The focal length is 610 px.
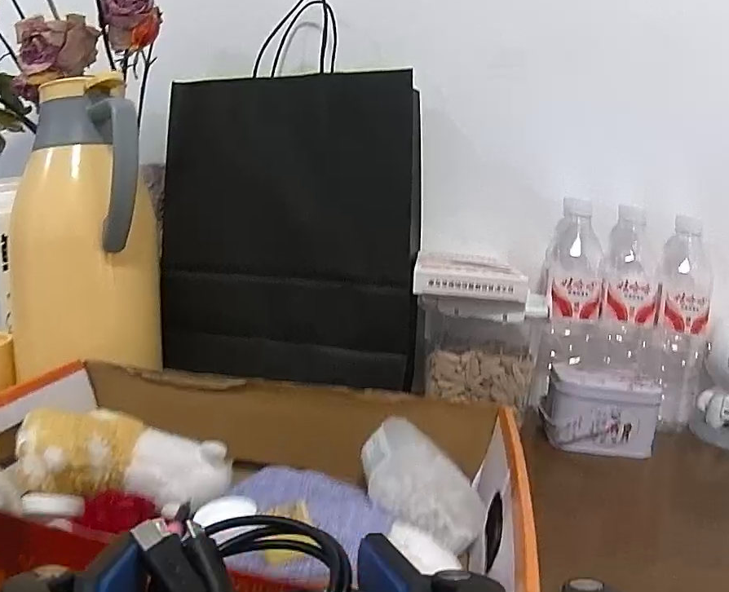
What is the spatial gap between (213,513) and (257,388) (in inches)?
6.48

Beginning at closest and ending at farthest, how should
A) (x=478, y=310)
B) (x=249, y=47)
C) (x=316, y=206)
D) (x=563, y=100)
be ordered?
(x=478, y=310), (x=316, y=206), (x=563, y=100), (x=249, y=47)

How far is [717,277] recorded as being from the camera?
1.988 ft

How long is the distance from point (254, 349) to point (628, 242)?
40.7cm

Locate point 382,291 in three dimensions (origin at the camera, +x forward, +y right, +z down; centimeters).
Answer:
(55.5, 1.6, -0.4)

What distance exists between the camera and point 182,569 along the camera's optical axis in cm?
11.2

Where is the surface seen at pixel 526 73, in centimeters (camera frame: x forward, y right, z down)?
(61.9, 18.2, -24.5)

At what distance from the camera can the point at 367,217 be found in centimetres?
55.1

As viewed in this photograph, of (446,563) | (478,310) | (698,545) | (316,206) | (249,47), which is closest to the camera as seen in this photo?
(446,563)

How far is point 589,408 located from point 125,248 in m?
0.423

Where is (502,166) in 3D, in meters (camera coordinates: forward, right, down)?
(0.638, 0.151, -0.142)

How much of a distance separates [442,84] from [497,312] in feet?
0.911

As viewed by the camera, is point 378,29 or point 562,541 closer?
point 562,541

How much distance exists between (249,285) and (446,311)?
0.634 feet

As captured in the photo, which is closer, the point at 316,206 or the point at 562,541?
the point at 562,541

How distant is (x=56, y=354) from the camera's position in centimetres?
46.0

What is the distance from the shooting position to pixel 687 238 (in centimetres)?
58.1

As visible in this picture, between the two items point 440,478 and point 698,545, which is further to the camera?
point 698,545

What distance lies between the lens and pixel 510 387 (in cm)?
52.9

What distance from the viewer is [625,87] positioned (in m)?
0.601

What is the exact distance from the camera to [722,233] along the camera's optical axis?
0.599 m

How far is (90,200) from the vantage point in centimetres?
45.6

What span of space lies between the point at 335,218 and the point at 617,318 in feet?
0.979
